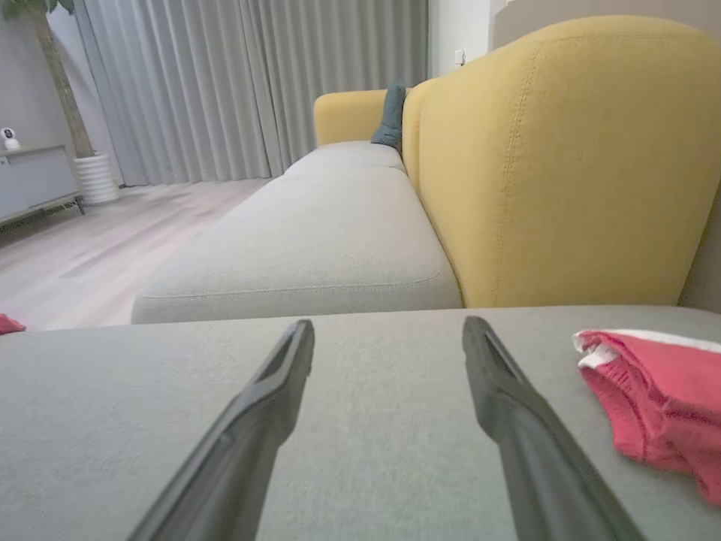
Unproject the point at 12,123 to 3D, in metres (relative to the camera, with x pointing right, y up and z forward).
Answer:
(-2.494, 1.053, 2.772)

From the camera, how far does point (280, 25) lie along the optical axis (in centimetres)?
340.3

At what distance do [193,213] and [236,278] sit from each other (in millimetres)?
2260

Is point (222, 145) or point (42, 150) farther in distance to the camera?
point (222, 145)

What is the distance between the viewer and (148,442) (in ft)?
0.858

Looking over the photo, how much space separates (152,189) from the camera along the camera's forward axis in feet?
12.155

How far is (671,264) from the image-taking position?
1.607 feet

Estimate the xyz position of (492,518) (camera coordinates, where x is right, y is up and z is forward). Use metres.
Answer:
(0.073, -0.137, 0.188)

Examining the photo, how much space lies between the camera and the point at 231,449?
0.221 ft

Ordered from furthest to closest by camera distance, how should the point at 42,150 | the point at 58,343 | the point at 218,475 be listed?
1. the point at 42,150
2. the point at 58,343
3. the point at 218,475

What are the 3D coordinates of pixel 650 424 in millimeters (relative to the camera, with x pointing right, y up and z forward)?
(167, -88, 193)

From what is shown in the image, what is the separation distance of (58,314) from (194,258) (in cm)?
104.7

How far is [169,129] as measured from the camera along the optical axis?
3.751m

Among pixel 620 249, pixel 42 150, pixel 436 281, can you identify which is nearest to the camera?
pixel 620 249

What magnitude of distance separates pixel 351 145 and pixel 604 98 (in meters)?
2.091

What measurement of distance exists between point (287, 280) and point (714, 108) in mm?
614

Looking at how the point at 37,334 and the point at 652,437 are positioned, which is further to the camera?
the point at 37,334

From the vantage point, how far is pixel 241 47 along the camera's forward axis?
346.2 centimetres

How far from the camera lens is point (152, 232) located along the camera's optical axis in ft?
7.443

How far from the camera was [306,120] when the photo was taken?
3.679 meters

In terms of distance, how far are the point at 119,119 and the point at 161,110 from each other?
42.9 cm

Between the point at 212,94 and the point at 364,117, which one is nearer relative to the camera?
the point at 364,117

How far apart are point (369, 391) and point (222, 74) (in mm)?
3955
